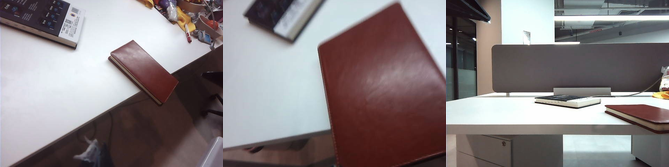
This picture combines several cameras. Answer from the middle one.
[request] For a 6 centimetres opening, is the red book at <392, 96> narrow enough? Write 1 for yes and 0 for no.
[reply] 0
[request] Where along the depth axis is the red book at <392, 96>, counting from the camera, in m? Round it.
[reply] 0.22 metres
